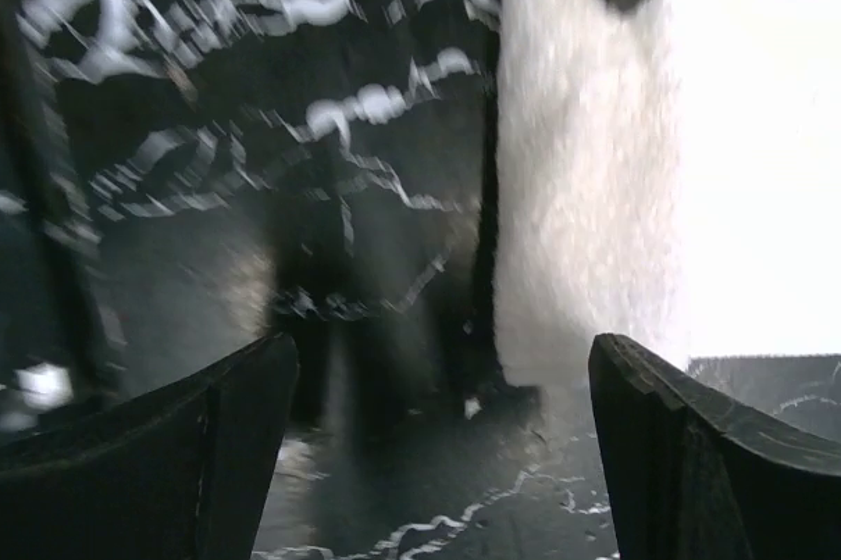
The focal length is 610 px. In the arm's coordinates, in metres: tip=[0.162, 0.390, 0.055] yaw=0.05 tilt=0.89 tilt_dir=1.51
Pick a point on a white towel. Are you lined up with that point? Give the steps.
White towel: at (783, 138)
Where the gripper would land if it went straight down: (429, 331)
Gap right in the image ≈ 0.109 m
Gap up in the image ≈ 0.060 m
Image right, in the arm's axes = (cos(yaw), sin(yaw)) = (cos(0.05), sin(0.05)) = (0.999, 0.050)
Image up, in the arm's axes = (-sin(yaw), cos(yaw)) = (-0.050, 0.999)
Move = gap right × image right + gap up × image up = 0.109 × (0.999, 0.050) + 0.060 × (-0.050, 0.999) = (0.106, 0.065) m
Goal = tip + move = (0.162, 0.390) + (0.106, 0.065) = (0.268, 0.455) m
Length of the move = √(0.106² + 0.065²) = 0.124 m
Lined up (within 0.02 m)? 0.124 ≥ 0.02, so no
